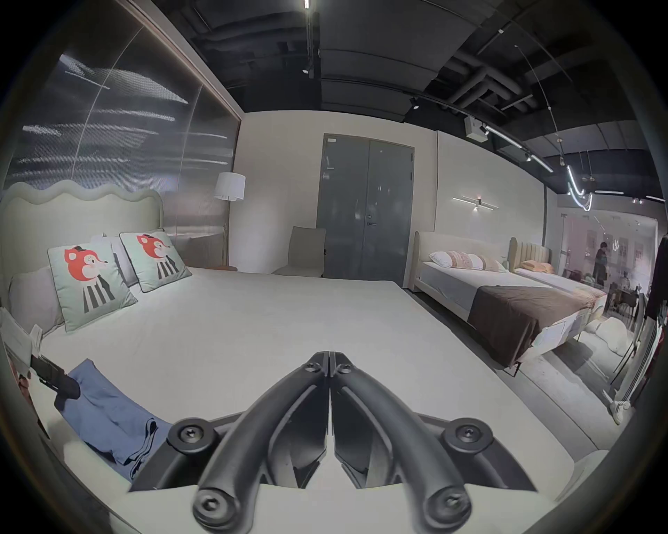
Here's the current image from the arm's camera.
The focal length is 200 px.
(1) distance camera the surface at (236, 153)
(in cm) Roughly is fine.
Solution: 251 cm
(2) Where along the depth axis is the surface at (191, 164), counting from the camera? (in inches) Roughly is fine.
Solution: 63 in
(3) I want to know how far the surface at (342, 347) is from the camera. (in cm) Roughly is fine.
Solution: 57 cm
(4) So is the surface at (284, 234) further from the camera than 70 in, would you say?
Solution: yes
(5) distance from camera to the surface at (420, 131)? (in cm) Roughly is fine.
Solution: 260 cm
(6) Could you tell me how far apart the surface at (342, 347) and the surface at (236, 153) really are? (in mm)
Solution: 3212 mm
